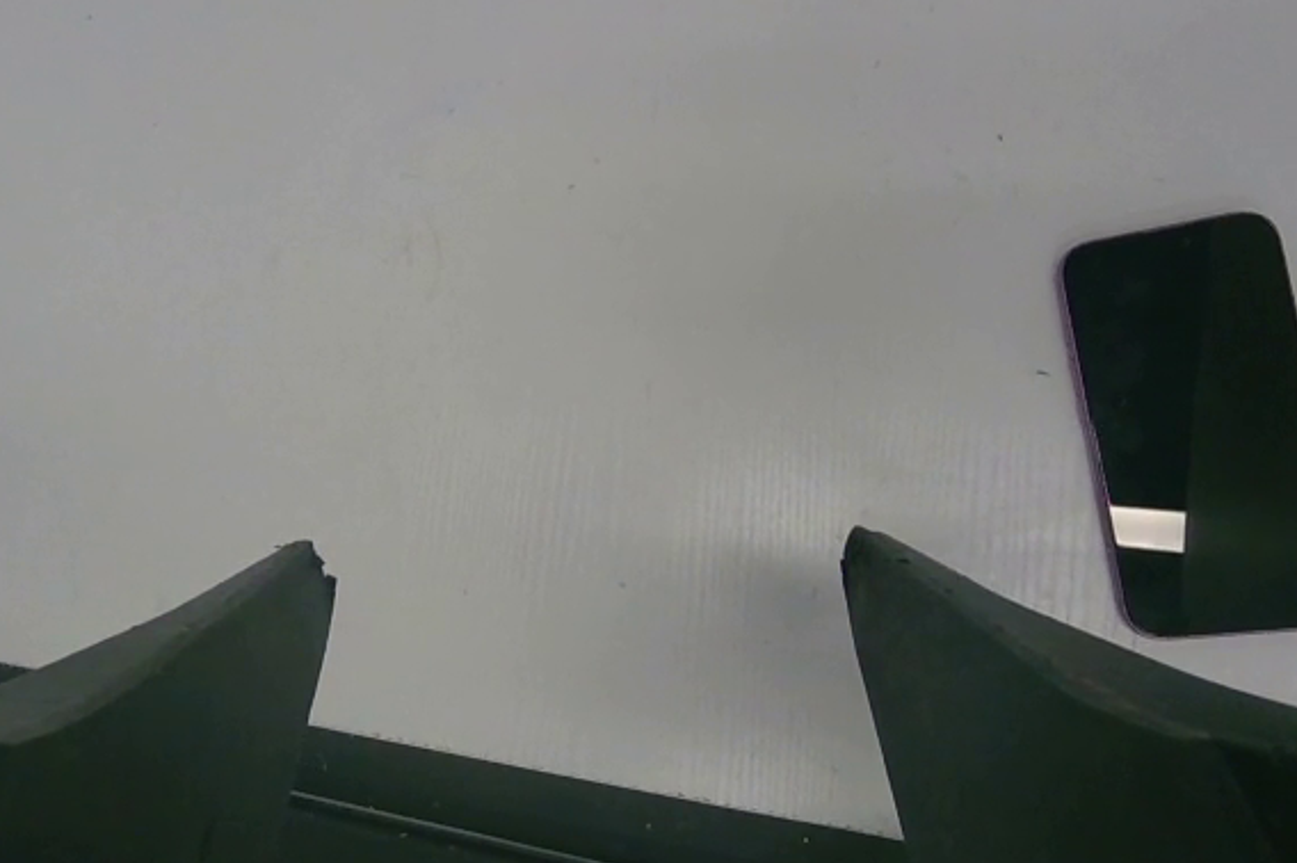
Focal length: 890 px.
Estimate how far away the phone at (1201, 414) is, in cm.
31.3
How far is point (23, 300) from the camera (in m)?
0.51
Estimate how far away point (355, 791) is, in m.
0.41
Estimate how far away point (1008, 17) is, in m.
0.35
